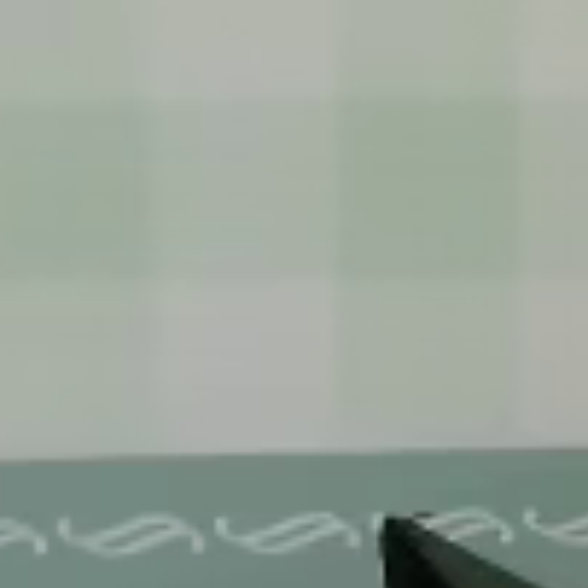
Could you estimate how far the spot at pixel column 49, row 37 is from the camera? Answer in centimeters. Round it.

Close to 29 centimeters.

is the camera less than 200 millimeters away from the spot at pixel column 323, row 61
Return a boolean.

False

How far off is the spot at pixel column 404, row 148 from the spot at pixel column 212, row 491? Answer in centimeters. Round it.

approx 9 centimeters

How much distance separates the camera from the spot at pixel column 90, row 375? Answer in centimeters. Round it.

I'd estimate 30 centimeters.

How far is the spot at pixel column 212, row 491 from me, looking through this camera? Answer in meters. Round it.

The depth is 0.31 meters.

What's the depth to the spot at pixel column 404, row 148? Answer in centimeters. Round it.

Around 30 centimeters.

